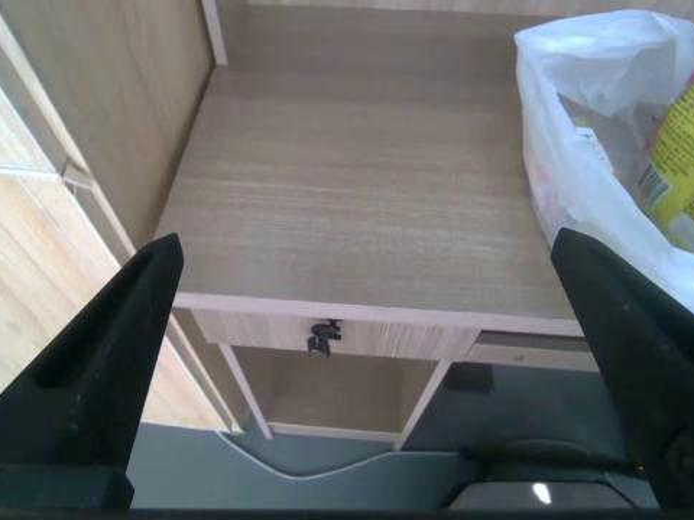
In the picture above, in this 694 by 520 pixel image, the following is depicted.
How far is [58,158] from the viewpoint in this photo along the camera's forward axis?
33.2 centimetres

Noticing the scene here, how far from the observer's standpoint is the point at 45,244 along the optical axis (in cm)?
41.3

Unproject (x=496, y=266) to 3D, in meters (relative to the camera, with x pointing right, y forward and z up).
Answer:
(0.136, 0.442, -0.007)

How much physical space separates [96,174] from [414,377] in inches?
22.96

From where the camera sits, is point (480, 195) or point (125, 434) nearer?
point (125, 434)

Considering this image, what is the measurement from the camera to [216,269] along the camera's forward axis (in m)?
0.423

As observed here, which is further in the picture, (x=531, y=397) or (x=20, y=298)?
(x=531, y=397)

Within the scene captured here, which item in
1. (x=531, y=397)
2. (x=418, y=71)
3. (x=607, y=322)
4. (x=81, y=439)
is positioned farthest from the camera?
(x=531, y=397)

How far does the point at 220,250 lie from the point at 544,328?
29.6 centimetres

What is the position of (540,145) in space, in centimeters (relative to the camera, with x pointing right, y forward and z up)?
(16.8, 42.8, 10.0)

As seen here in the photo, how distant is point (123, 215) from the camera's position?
1.359 feet

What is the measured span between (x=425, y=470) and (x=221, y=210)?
0.794 m

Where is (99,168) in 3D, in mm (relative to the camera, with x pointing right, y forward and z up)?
(-196, 369, 72)

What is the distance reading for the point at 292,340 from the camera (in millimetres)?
500

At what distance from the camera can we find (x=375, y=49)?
623 millimetres

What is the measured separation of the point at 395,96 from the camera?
572 mm

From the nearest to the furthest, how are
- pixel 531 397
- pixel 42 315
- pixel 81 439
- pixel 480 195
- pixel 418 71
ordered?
pixel 81 439 → pixel 480 195 → pixel 42 315 → pixel 418 71 → pixel 531 397

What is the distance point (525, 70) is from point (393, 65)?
0.625 ft

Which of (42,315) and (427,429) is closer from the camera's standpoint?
(42,315)

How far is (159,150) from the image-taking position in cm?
47.2

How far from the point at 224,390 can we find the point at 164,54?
554 millimetres

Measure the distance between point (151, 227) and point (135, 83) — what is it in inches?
5.32

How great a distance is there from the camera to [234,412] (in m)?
0.910
